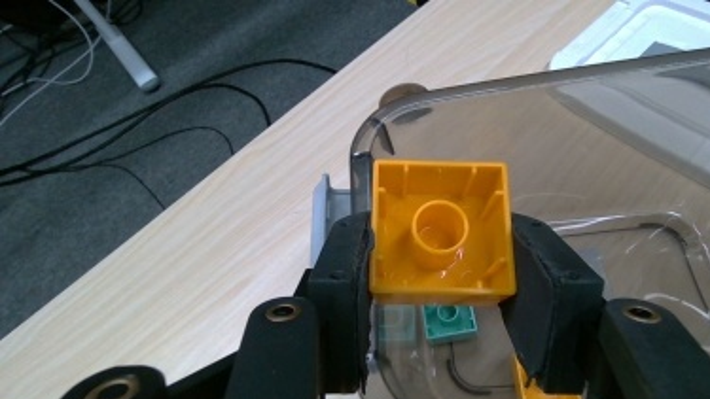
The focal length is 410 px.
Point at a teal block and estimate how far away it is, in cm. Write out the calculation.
Pixel: (449, 320)
Edges: (425, 324), (476, 324)
Apparent span = 476 - 425 = 51 px
True span ≈ 3.2 cm
Distance from the camera = focal length · true span / apparent span = 410 · 3.2 / 51 = 25.7 cm
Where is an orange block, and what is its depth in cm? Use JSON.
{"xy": [417, 256], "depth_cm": 9.6}
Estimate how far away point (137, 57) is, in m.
1.44
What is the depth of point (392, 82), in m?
0.40
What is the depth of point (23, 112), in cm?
145.5
